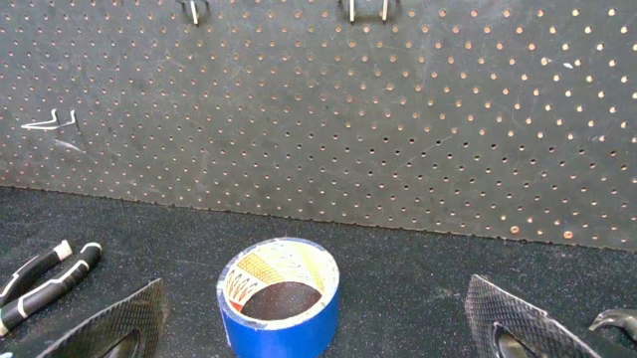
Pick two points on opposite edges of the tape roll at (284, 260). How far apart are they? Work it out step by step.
True size ≈ 8.4 cm
Edges: (217, 297), (337, 297)
Size in the image = 337 − 217 = 120 px
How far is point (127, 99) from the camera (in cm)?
37.9
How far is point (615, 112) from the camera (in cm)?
28.6
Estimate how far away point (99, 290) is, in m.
0.298
